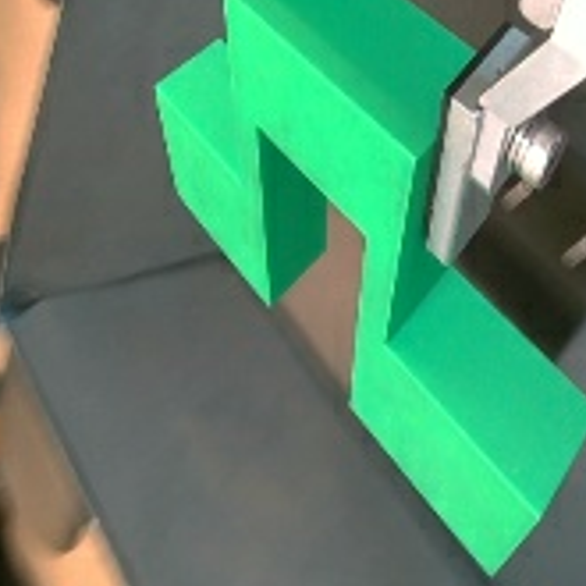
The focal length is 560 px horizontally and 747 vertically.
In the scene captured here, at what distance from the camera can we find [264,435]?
19.11 inches

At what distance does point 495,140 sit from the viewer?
0.098m

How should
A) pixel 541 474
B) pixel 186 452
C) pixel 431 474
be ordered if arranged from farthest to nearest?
pixel 186 452
pixel 431 474
pixel 541 474

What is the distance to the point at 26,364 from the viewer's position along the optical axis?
53.5 cm

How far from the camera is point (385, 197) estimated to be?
12.2 centimetres

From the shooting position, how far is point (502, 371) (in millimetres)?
149

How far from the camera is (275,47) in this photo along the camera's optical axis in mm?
130

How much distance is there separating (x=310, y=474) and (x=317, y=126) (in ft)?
1.206

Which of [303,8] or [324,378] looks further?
[324,378]

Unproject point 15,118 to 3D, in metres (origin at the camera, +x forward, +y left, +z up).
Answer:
(2.294, 1.133, 0.537)

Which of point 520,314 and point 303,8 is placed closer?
point 303,8

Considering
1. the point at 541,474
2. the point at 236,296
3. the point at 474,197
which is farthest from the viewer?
the point at 236,296

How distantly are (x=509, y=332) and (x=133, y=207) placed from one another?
435mm

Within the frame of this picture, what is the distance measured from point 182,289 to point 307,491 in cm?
19.3

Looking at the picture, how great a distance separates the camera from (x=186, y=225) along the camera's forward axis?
1.755 ft

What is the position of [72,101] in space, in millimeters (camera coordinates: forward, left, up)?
(487, 192, 126)

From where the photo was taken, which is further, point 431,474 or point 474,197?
point 431,474

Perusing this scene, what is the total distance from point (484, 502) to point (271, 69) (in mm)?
102

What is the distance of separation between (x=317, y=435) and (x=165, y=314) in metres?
0.174

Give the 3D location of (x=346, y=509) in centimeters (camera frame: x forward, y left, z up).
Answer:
(45.5, -4.4, -13.1)

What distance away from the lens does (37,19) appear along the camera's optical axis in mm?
2135

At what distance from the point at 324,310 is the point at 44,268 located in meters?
0.279

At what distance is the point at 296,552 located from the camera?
44.7 cm
